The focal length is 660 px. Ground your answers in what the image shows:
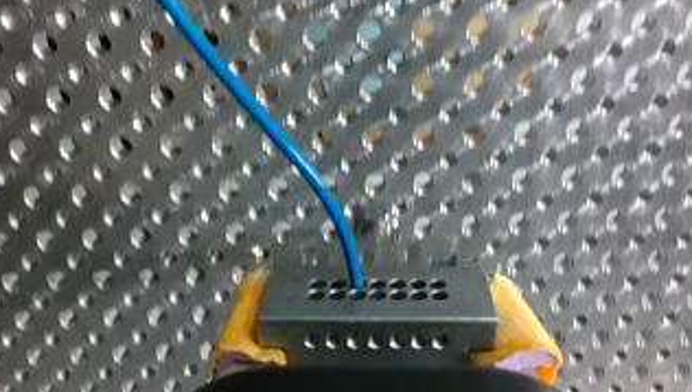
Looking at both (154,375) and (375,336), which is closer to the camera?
(375,336)

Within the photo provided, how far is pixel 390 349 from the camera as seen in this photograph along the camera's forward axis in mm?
112

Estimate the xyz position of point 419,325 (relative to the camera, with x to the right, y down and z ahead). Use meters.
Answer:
(0.012, 0.022, 0.112)

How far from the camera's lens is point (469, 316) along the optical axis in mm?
112

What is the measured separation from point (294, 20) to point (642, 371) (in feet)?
0.75

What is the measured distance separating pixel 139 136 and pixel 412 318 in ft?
0.61

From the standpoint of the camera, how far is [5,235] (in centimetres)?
28.6

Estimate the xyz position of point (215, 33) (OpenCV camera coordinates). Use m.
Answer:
(-0.048, -0.060, 0.247)

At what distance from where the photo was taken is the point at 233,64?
0.25 metres

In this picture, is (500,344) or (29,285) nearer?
(500,344)

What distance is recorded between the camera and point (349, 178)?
0.27 metres

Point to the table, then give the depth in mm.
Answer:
[614,141], 259 mm

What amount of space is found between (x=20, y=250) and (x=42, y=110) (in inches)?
2.62

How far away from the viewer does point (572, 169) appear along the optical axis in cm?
26.5

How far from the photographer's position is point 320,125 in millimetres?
260

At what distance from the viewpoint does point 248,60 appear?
25.1 cm

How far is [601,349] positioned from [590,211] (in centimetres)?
7.3

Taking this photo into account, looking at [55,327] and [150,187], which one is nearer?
[150,187]
